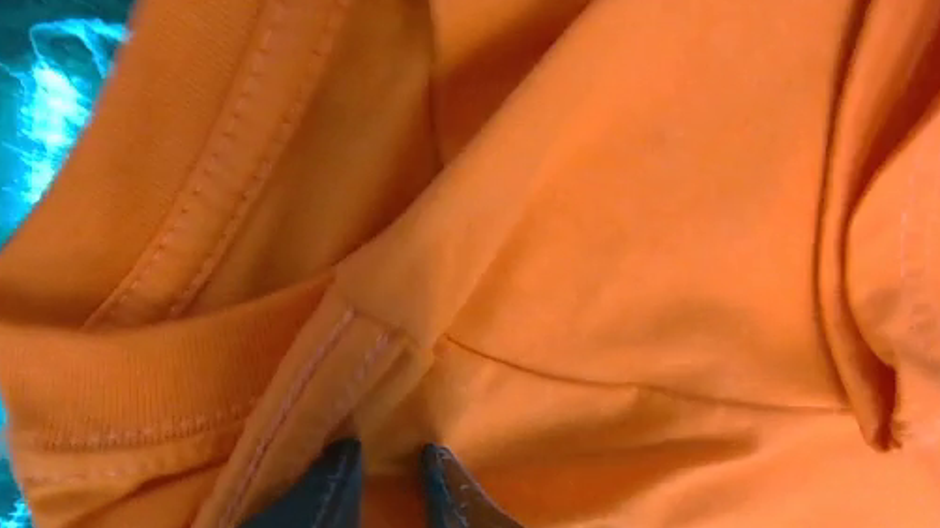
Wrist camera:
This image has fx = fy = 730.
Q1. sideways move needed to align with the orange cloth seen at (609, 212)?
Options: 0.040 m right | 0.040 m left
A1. 0.040 m right

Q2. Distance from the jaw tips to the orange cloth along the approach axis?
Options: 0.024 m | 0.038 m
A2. 0.024 m

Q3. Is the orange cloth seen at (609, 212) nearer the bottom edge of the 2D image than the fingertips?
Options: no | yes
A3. no

